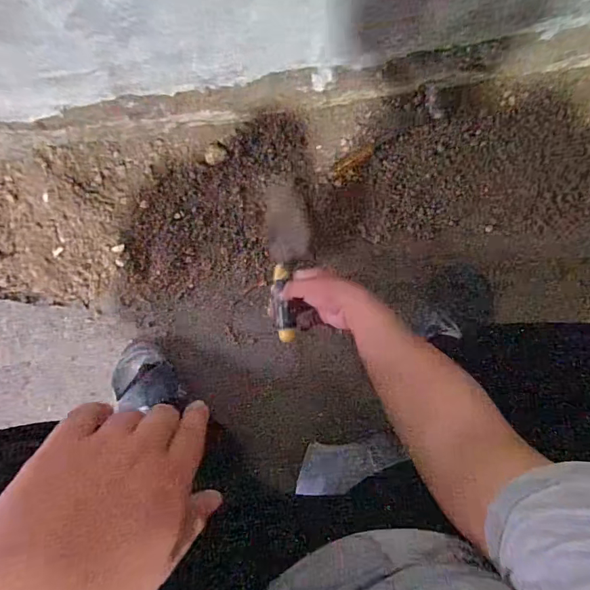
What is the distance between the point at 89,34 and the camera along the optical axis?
52.0 centimetres

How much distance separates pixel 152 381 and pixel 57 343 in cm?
18.6

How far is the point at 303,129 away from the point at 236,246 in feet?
0.77

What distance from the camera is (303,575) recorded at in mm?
368

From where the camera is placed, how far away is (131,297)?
78.6 cm

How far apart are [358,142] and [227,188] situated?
24.6 centimetres

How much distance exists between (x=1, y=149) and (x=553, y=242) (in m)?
0.95

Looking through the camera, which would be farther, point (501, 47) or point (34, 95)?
point (501, 47)

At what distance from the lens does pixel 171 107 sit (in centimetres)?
73.3

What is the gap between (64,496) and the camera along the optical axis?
23.2 cm

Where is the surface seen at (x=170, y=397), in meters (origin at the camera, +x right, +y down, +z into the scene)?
(-0.207, 0.174, 0.744)

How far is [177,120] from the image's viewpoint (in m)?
0.77

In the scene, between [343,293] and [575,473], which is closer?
[575,473]

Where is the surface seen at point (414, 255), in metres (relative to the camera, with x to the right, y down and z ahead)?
(0.213, -0.069, 0.792)

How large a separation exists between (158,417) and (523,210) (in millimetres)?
765

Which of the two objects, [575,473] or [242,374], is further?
[242,374]

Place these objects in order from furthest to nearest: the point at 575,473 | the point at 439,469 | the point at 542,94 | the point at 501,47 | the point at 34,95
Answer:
the point at 542,94
the point at 501,47
the point at 34,95
the point at 439,469
the point at 575,473

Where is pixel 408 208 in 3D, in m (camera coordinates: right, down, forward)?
(0.204, -0.153, 0.807)

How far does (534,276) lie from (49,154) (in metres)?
0.87

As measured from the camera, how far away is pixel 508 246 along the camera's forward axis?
2.633ft

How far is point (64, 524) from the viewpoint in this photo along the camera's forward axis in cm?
22.7

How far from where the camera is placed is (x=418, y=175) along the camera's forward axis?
0.81 m

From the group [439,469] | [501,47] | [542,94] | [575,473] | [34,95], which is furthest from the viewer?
[542,94]
